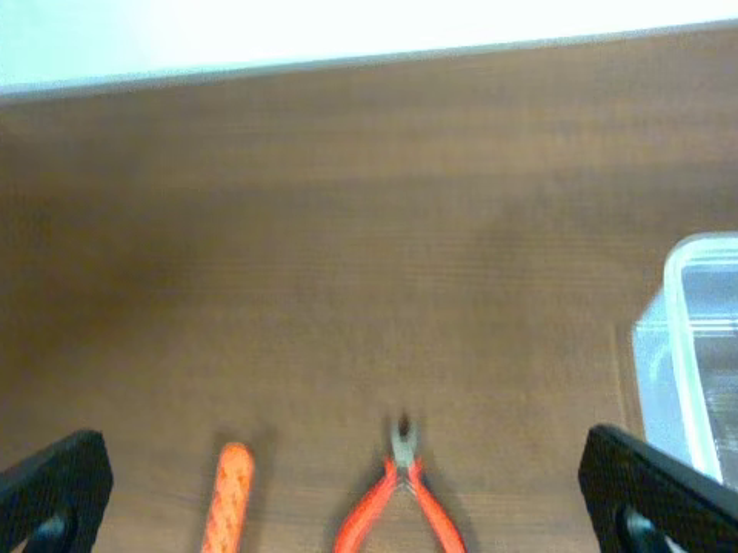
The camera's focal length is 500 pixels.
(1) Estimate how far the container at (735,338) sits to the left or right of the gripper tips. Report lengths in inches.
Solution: right 9.7 inches
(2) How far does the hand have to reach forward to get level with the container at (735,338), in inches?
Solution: ~7.7 inches
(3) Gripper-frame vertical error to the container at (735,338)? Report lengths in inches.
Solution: down 4.0 inches
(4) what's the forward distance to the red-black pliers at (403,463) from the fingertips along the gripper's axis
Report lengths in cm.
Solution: ~16.1 centimeters
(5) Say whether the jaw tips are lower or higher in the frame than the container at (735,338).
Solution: lower
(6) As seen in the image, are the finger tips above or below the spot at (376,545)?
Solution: above
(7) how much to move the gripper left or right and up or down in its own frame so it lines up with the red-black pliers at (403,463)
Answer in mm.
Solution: right 34 millimeters, then down 172 millimeters
